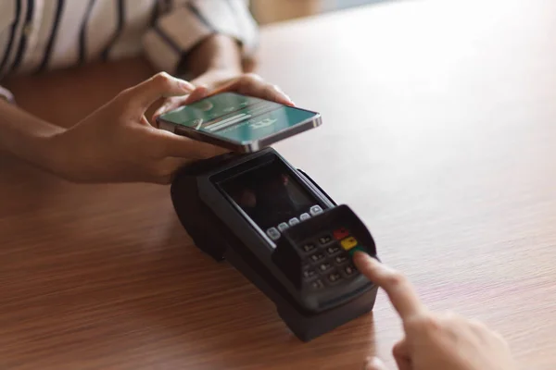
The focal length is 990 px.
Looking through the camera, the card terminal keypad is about 80 centimetres away.
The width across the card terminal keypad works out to 5 centimetres.
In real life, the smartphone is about 14 centimetres long.
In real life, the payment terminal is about 19 centimetres long.
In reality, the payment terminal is 9 centimetres wide.
